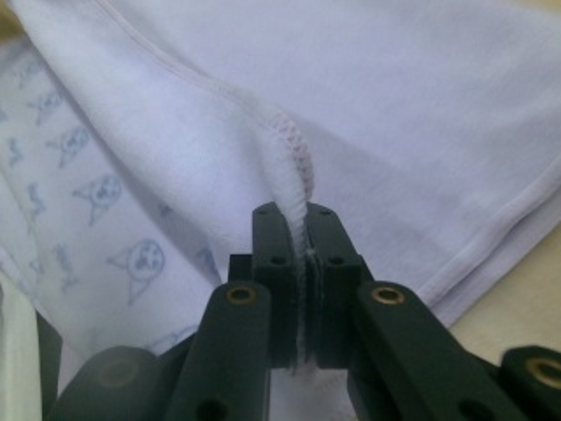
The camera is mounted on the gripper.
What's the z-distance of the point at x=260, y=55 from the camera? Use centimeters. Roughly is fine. Along the camera's viewing axis, the point at x=260, y=55 is 23 cm out.
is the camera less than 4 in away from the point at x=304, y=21 nope
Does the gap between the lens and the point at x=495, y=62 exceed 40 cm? nope
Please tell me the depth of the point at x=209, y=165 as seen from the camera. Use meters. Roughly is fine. The point at x=209, y=165 has a depth from the camera of 0.14 m.
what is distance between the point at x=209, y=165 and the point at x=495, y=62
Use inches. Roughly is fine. A straight line from the point at x=209, y=165 to the point at x=495, y=62 would be 6 in long.
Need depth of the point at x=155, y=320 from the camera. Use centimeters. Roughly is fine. From where the picture was taken, the point at x=155, y=320 is about 14 cm away.
